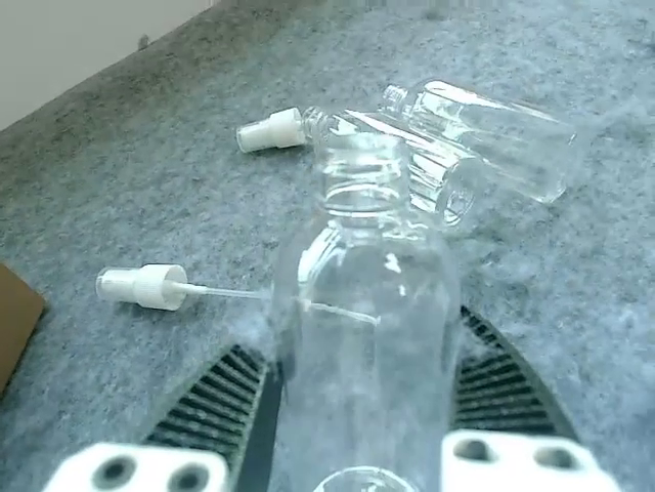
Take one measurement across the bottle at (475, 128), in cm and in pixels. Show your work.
Physical size ≈ 11.0 cm
Opposite edges: (386, 89), (569, 169)
Size in pixels = √((569 - 386)² + (169 - 89)²) = 200 px
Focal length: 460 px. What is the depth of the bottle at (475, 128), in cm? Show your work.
Distance = focal length · physical size / size in pixels = 460 · 11.0 / 200 = 25.3 cm
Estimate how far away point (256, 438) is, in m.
0.092
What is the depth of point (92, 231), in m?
0.292
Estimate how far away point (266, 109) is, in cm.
33.4
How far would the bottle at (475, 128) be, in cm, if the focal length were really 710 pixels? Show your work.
Distance = focal length · physical size / size in pixels = 710 · 11.0 / 200 = 39.0 cm
